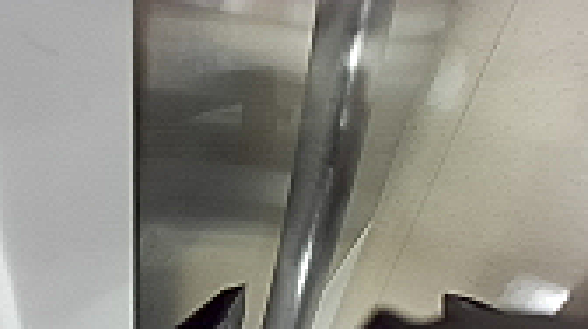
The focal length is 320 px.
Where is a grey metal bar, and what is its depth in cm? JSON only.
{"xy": [351, 26], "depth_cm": 12.8}
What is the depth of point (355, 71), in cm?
13.1
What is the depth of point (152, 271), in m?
0.155
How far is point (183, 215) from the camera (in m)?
0.160
